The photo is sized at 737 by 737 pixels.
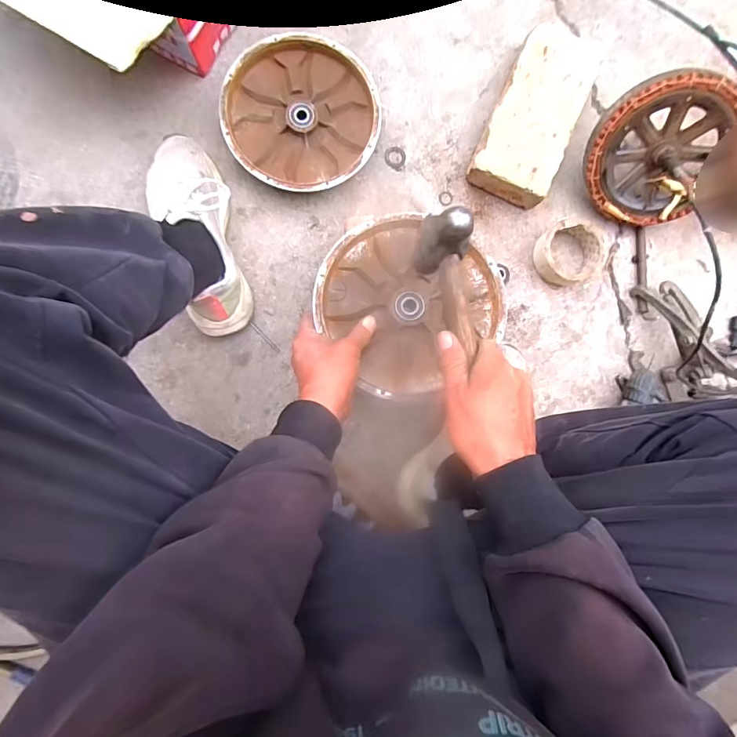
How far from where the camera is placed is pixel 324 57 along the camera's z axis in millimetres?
644

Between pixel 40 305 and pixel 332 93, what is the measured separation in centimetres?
54.8

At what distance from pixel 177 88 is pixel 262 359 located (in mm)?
407

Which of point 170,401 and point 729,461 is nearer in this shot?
point 729,461

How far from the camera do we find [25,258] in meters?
0.286

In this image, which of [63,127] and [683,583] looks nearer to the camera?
[683,583]

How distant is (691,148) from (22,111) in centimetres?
92.5

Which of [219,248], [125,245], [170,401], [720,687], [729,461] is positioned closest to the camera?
[729,461]

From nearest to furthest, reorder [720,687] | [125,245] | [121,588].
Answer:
[121,588] → [125,245] → [720,687]

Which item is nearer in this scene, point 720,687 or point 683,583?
point 683,583

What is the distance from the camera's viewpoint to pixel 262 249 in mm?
656

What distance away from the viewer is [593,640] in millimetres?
292

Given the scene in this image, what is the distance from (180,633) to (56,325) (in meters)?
0.184

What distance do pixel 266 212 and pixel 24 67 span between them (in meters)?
0.390

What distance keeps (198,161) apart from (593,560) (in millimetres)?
639

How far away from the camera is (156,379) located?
63.0cm

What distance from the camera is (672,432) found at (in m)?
0.355

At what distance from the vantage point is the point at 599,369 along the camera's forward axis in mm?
691

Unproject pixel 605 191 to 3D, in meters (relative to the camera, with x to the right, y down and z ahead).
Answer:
(0.338, -0.252, 0.646)

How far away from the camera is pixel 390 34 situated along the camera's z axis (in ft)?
2.242

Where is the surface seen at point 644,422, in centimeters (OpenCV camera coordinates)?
(23.3, 4.6, 38.1)

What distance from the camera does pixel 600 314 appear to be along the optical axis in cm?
69.4

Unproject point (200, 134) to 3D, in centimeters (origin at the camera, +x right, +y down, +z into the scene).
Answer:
(-24.4, -33.9, 65.6)
